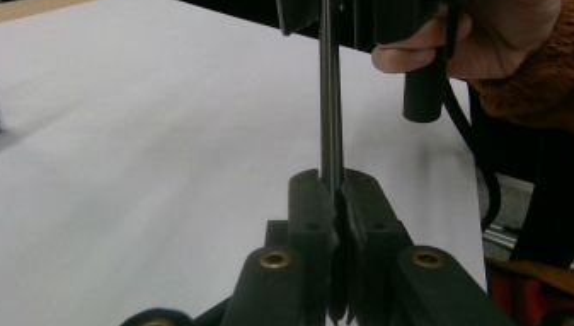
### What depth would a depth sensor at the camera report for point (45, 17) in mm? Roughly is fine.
About 428 mm.

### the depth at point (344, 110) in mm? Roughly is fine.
I'd say 372 mm.

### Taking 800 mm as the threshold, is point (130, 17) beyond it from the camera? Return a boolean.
false

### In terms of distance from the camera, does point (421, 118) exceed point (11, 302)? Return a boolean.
true

